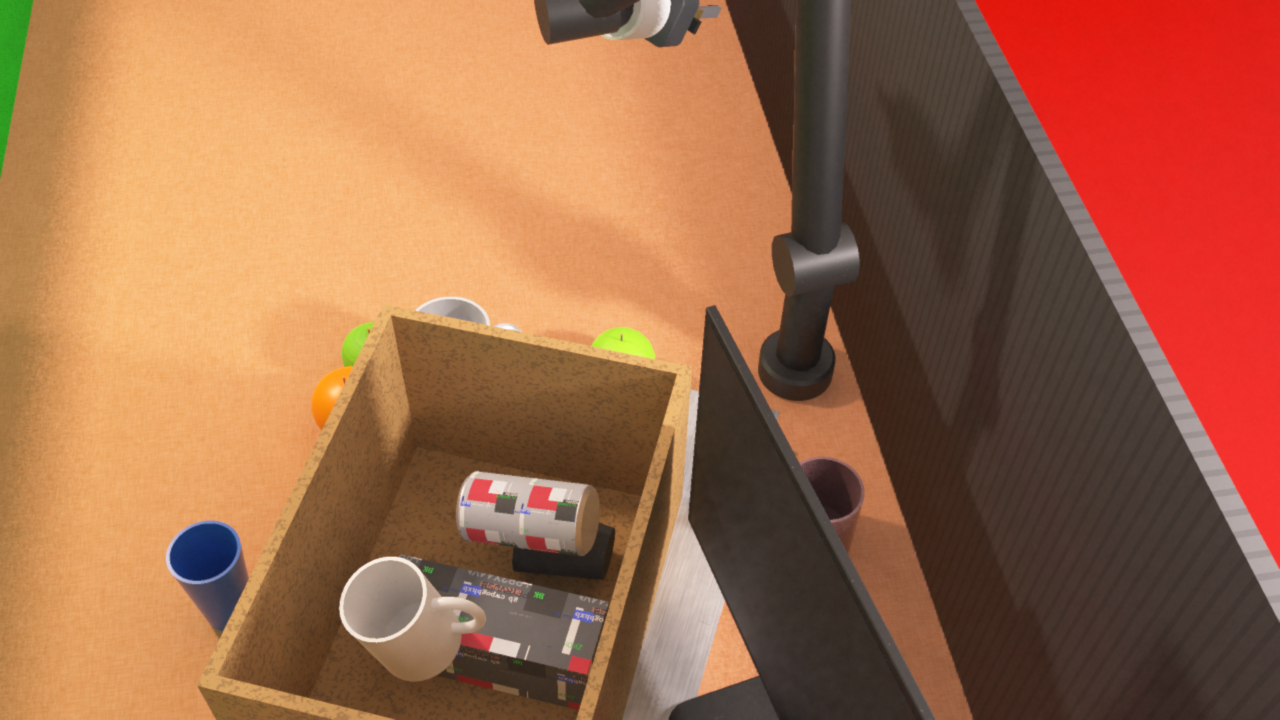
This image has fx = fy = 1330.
camera range to the mug located at (393, 606) = 1.19 meters
camera range to the box located at (521, 635) = 1.20 meters
camera range to the cup located at (206, 561) = 1.27 meters
camera range to point (719, 146) = 1.73 meters
camera range to the can located at (528, 513) = 1.21 meters
camera range to point (641, 367) = 1.22 meters
camera depth of point (466, 193) = 1.67 meters
farther target (point (535, 400), point (436, 54)) = point (436, 54)
